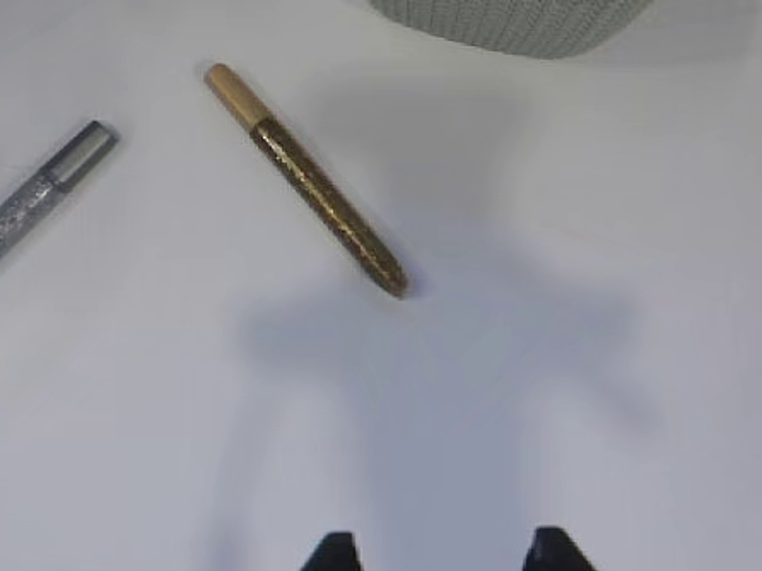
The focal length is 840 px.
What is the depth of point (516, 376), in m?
0.383
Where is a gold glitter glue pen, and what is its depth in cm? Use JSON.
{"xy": [248, 110], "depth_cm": 37.1}
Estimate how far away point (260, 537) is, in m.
0.362
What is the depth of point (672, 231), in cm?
40.0
